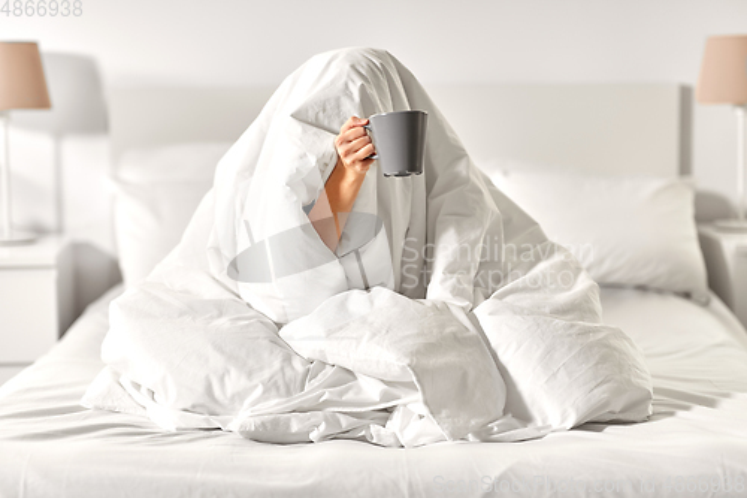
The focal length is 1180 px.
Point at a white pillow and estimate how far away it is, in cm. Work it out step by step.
Pixel: (617, 225)
Edges: (492, 172), (704, 262)
Apparent size = √((704 − 492)² + (262 − 172)²) = 230 px
Actual size ≈ 57.1 cm
Depth = focal length × actual size ÷ apparent size = 1180 × 57.1 ÷ 230 = 292.9 cm
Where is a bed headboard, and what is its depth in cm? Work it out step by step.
Pixel: (472, 115)
Edges: (114, 111), (687, 124)
Apparent size = √((687 − 114)² + (124 − 111)²) = 573 px
Actual size ≈ 162.6 cm
Depth = focal length × actual size ÷ apparent size = 1180 × 162.6 ÷ 573 = 334.8 cm
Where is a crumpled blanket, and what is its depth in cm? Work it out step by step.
Pixel: (365, 304)
Edges: (127, 290), (634, 344)
Apparent size = √((634 − 127)² + (344 − 290)²) = 510 px
Actual size ≈ 88.1 cm
Depth = focal length × actual size ÷ apparent size = 1180 × 88.1 ÷ 510 = 203.8 cm
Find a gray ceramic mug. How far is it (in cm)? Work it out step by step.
Pixel: (399, 141)
Edges: (396, 111), (402, 175)
Apparent size = √((402 − 396)² + (175 − 111)²) = 64 px
Actual size ≈ 10.0 cm
Depth = focal length × actual size ÷ apparent size = 1180 × 10.0 ÷ 64 = 184.4 cm
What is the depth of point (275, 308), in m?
2.076
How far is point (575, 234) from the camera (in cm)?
291.0
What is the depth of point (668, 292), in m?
2.917
